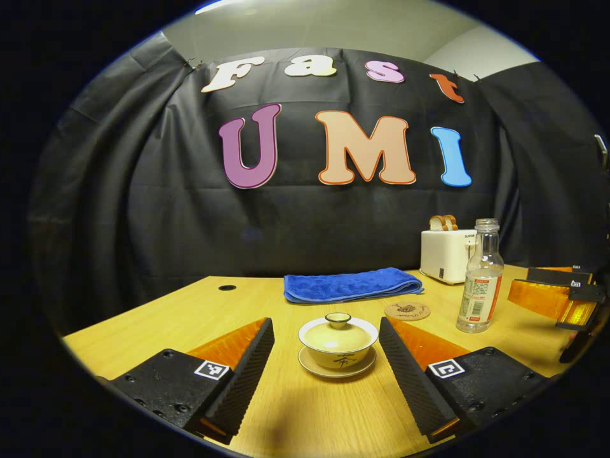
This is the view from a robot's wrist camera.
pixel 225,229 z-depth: 0.703m
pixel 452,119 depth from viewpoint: 0.610m
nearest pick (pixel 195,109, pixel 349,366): pixel 349,366
